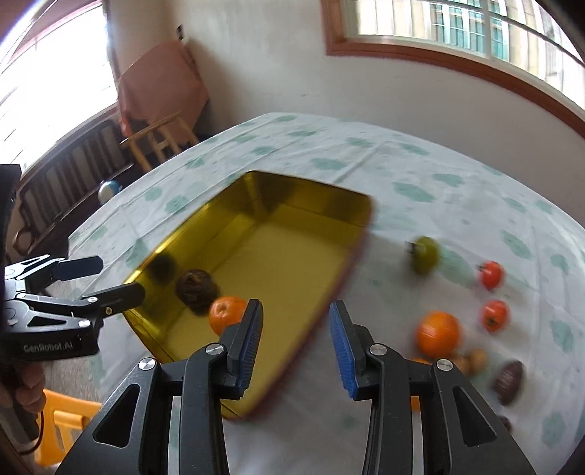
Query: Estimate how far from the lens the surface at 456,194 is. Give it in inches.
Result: It's 11.8 in away.
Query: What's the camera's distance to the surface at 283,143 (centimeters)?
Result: Roughly 48.4 cm from the viewpoint.
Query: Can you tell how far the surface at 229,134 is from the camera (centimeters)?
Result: It's roughly 59.6 cm from the lens.
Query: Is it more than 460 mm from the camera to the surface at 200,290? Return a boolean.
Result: false
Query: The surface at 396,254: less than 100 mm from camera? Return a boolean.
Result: false
